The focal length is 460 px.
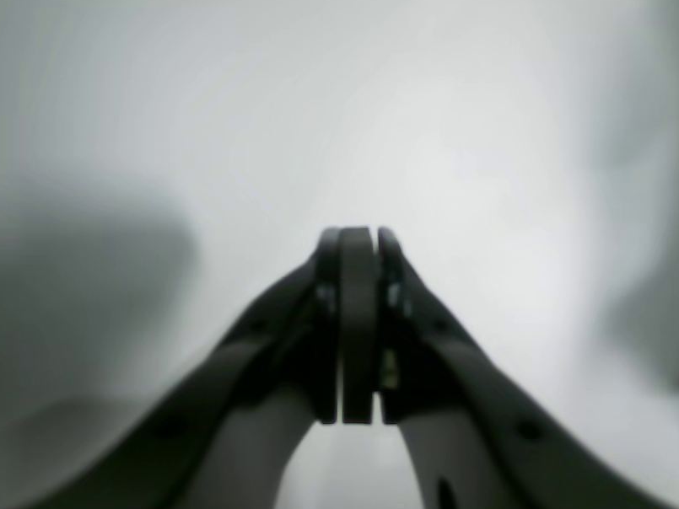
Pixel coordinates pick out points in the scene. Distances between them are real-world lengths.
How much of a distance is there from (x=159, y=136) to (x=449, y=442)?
155 millimetres

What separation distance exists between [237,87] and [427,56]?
0.078m

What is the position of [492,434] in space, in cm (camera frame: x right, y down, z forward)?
(2.1, 2.4, 6.1)

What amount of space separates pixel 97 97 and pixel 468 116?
0.144 m

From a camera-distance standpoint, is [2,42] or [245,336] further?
[2,42]

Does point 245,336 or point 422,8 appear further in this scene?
point 422,8

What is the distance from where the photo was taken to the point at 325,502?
6.78 inches

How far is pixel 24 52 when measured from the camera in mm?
171

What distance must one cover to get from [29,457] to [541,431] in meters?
0.182

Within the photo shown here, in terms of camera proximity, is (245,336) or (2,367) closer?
(245,336)

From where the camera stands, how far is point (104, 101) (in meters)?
0.175

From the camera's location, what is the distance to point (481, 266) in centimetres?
18.5

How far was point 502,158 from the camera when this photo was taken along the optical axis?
18.8 cm

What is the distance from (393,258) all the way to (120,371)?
12.3 centimetres

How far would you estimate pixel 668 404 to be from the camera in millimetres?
189

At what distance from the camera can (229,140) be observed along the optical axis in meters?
0.181

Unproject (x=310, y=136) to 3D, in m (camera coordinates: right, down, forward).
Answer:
(-0.011, -0.047, 0.184)

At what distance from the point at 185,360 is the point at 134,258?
0.043 metres

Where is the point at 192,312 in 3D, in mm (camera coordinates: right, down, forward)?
(-55, 22, 174)

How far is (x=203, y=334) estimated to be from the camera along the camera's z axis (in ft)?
0.569

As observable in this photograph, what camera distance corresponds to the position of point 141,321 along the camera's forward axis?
0.566ft
